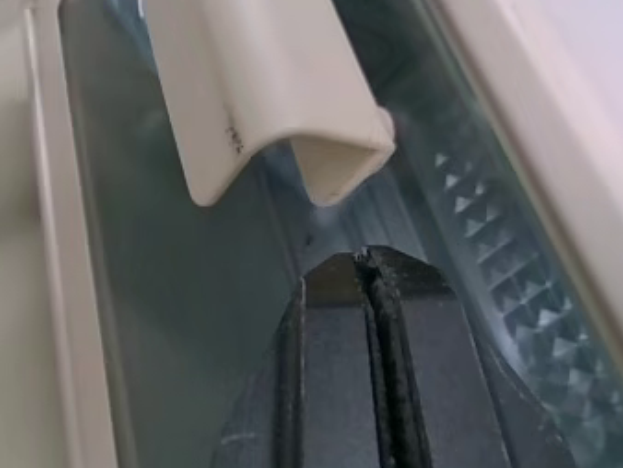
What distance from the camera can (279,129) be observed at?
0.098 m

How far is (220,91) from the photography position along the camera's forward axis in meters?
0.107

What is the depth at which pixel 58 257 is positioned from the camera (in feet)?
0.730

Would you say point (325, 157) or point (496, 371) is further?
point (325, 157)

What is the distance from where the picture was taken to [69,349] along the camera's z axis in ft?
0.670

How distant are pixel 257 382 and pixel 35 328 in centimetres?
19.4

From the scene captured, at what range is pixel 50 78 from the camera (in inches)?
10.28

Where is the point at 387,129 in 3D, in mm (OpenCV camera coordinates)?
(12, -16, 114)

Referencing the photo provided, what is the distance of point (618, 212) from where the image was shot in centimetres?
10.4

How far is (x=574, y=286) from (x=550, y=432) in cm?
4.5

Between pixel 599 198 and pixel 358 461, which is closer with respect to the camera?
pixel 358 461

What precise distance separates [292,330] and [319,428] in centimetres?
1.3

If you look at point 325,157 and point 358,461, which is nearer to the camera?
point 358,461

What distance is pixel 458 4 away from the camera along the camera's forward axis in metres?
0.125

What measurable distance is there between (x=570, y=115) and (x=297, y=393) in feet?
0.231

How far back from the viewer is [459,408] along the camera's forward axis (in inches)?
2.52

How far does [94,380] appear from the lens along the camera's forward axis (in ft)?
0.658

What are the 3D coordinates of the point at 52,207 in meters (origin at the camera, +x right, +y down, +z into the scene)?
(-0.084, -0.009, 0.237)

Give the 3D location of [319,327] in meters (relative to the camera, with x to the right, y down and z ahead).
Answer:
(0.001, 0.009, 0.073)
